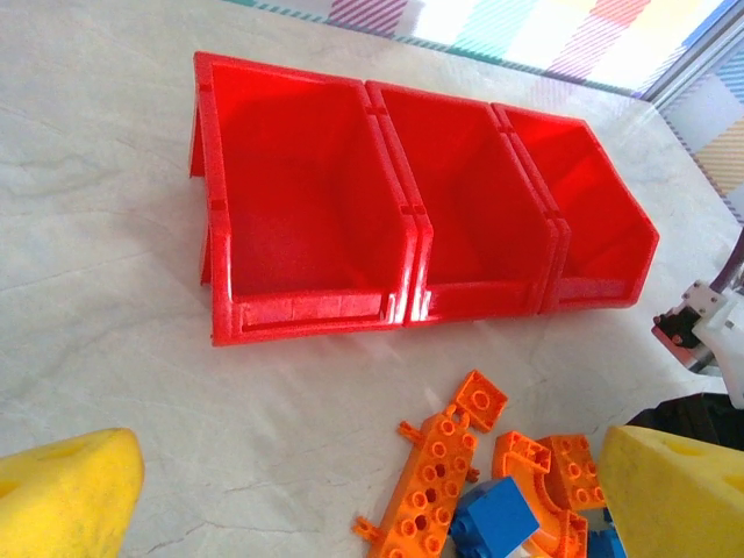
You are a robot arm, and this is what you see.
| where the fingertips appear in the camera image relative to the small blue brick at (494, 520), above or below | above |
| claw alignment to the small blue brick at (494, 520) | 7.2 centimetres right and 15.9 centimetres down |
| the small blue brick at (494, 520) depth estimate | 25.3 centimetres |
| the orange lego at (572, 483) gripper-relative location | 13.6 centimetres right, 17.7 centimetres down and 14.0 centimetres forward |
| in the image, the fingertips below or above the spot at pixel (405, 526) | above |
